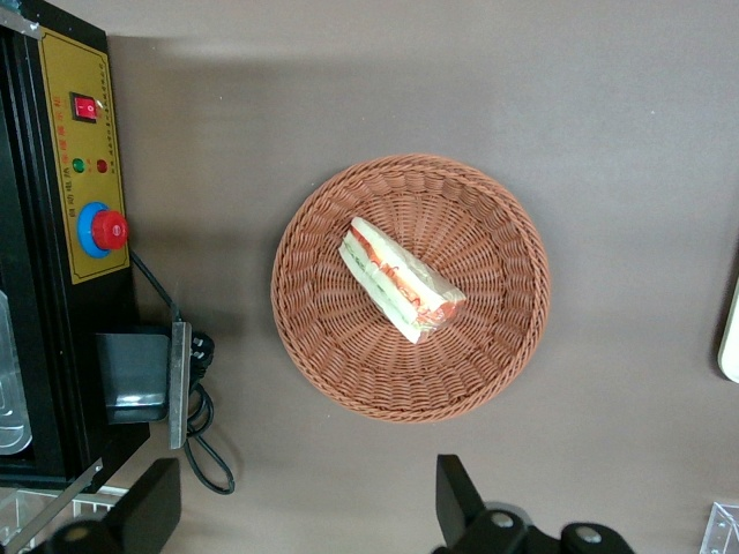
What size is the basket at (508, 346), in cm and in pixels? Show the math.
Actual size ≈ 29.1 cm
Edge pixels: (270, 288), (549, 288)
Apparent size = 549 - 270 = 279 px
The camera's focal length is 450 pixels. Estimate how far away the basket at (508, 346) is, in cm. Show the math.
Depth = focal length · actual size / apparent size = 450 · 29.1 / 279 = 46.9 cm
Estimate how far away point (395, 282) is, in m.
0.421
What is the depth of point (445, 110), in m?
0.481
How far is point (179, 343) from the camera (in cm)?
48.7
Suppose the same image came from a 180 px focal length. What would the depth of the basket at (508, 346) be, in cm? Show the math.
Depth = focal length · actual size / apparent size = 180 · 29.1 / 279 = 18.8 cm
